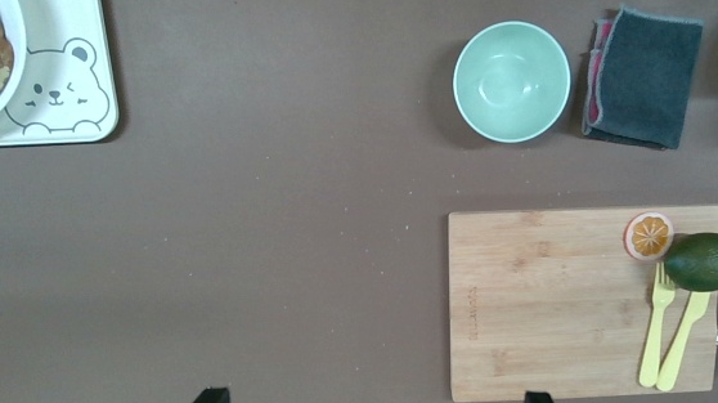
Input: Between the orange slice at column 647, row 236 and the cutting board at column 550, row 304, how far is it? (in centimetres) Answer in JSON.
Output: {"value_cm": 13.7}
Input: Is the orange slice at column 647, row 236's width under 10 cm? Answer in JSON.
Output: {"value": true}
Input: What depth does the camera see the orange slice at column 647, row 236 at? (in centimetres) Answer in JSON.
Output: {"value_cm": 57.4}
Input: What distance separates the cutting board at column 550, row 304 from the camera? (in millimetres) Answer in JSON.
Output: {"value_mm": 592}
